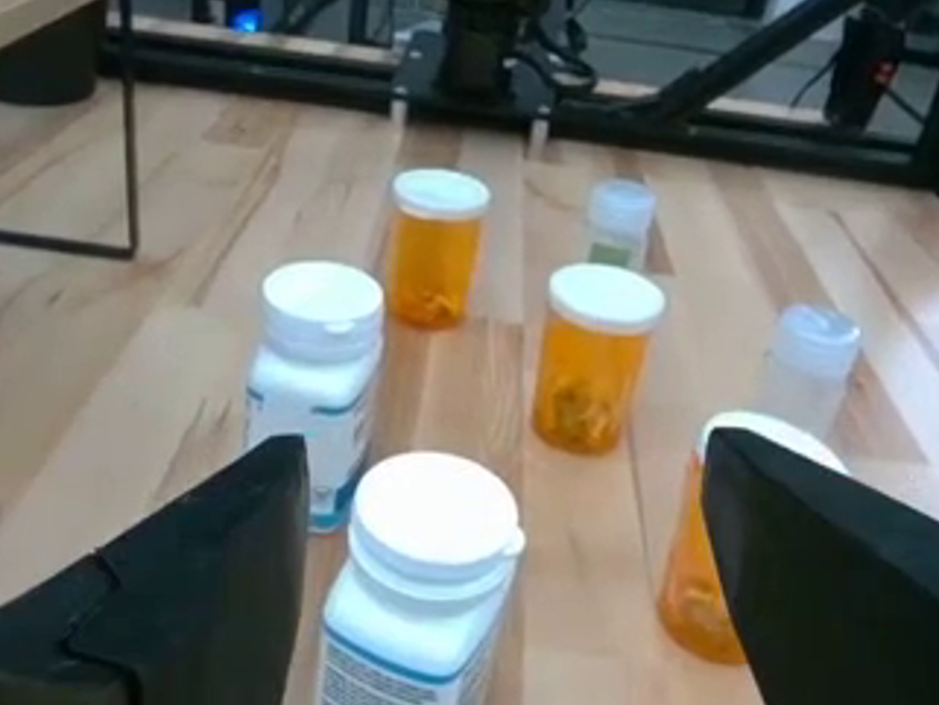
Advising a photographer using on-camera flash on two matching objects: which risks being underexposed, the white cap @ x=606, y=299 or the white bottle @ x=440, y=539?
the white cap

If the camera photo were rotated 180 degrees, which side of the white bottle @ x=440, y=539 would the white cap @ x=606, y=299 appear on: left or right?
left

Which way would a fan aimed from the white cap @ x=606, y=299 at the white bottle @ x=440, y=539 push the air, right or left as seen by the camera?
left

